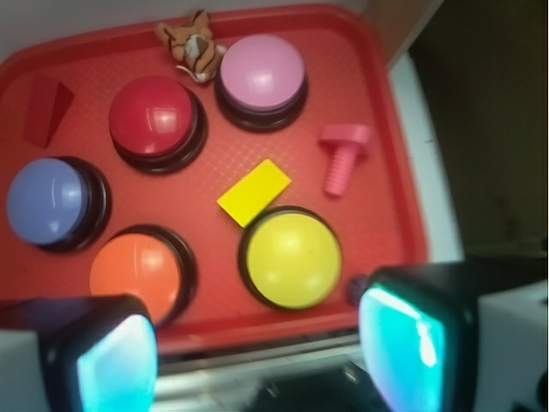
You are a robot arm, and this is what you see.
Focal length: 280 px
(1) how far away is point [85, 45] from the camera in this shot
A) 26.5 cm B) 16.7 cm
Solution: A
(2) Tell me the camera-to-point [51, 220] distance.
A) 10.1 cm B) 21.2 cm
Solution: B
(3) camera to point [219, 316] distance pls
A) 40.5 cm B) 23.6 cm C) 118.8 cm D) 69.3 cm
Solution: B
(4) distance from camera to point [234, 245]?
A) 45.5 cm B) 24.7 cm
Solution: B
